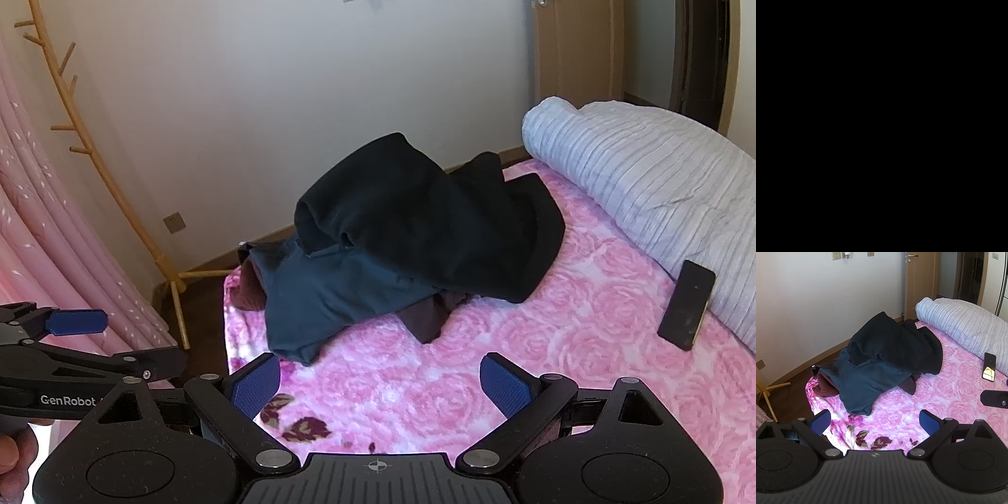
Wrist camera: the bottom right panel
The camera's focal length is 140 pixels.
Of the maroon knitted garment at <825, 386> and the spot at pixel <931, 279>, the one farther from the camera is the spot at pixel <931, 279>.
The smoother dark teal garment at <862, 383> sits 495 mm from the camera.
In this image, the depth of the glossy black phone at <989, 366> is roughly 611 mm.
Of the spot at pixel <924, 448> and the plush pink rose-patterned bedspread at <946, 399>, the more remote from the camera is the plush pink rose-patterned bedspread at <946, 399>.
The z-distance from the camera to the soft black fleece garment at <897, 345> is 536 mm.
